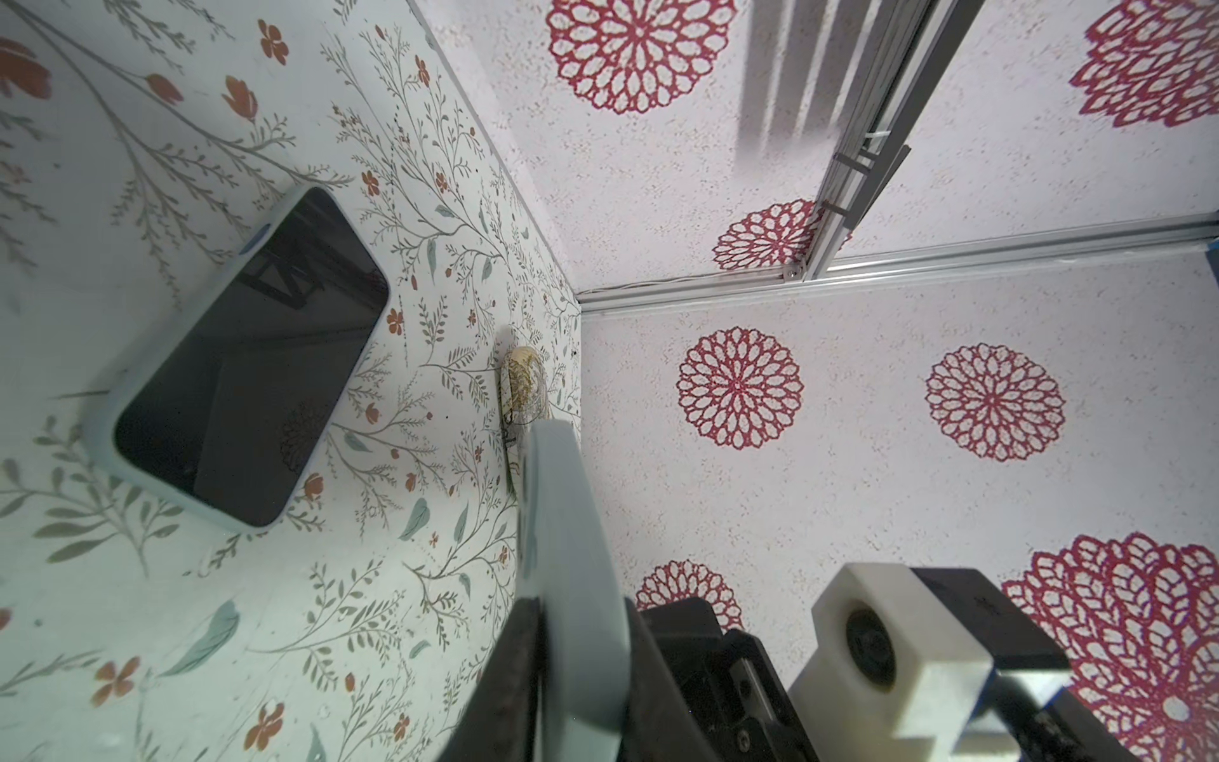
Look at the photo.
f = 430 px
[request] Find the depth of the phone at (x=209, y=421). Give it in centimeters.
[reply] 15.4 centimeters
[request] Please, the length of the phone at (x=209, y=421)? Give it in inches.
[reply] 5.5 inches
